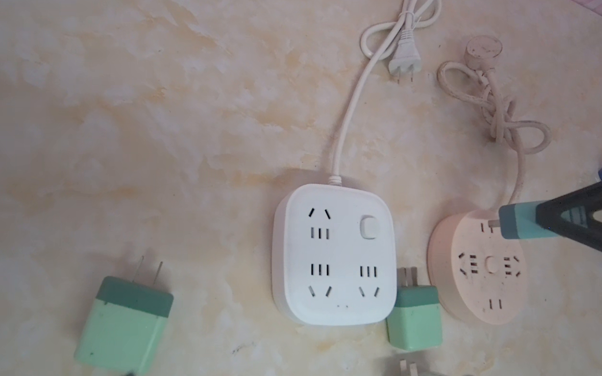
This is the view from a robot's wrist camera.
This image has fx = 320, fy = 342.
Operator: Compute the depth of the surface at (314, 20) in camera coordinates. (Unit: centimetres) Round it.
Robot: 33 centimetres
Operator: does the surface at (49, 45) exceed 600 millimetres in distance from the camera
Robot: nope
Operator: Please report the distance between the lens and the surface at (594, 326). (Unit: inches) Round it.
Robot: 15 inches
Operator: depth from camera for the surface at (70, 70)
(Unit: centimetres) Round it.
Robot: 23 centimetres
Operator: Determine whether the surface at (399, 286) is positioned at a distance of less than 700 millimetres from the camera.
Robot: yep
